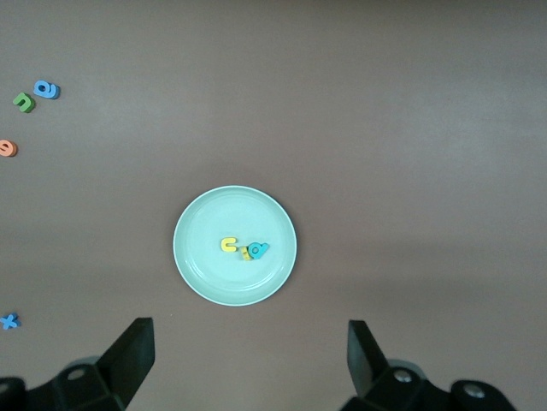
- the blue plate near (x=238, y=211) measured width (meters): 0.198
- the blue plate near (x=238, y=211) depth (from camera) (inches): 21.4
